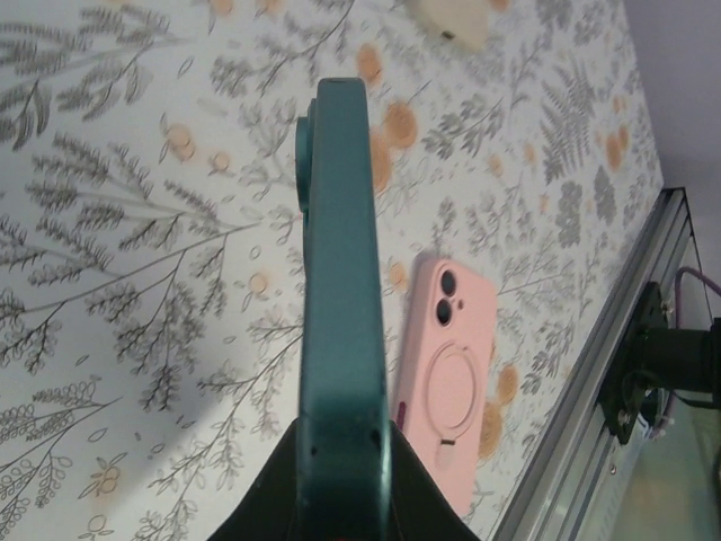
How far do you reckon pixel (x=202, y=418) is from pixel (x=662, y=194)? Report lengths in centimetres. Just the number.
69.3
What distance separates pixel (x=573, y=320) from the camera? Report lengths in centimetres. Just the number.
45.0
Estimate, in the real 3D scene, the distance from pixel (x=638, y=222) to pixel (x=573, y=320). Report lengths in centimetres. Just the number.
21.6
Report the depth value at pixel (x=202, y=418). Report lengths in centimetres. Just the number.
19.5
